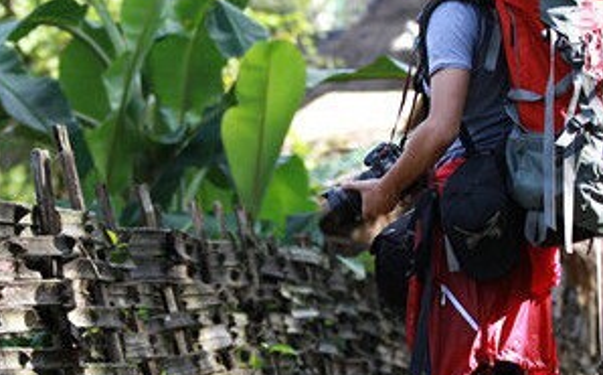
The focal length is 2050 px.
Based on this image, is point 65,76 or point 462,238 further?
point 65,76

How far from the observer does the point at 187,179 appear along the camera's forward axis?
351 inches

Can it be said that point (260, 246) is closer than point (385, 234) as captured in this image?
No

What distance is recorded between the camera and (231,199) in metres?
8.96

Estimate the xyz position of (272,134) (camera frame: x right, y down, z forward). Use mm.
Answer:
(-117, -210, 8179)

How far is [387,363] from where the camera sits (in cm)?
842

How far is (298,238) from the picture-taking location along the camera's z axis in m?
7.91

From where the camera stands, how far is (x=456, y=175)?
4.96 metres

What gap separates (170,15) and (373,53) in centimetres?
779

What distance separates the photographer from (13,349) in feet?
17.0

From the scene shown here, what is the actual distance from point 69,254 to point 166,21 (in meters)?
3.49

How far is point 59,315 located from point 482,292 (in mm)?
1158

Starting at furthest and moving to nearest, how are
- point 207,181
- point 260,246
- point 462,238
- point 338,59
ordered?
1. point 338,59
2. point 207,181
3. point 260,246
4. point 462,238

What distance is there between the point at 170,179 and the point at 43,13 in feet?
3.03

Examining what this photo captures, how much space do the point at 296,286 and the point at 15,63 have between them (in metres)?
1.95

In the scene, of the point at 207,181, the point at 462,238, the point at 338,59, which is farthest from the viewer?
the point at 338,59

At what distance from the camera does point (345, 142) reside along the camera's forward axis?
11927 mm

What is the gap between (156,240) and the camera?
6226mm

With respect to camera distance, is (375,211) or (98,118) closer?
(375,211)

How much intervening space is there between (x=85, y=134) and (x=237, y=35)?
86cm

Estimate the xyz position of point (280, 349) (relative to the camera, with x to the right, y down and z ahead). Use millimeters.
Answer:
(-72, 547, 6973)

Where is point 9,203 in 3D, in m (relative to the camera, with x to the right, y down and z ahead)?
(-0.74, 0.04, 5.23)

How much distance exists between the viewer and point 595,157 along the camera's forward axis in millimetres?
4870
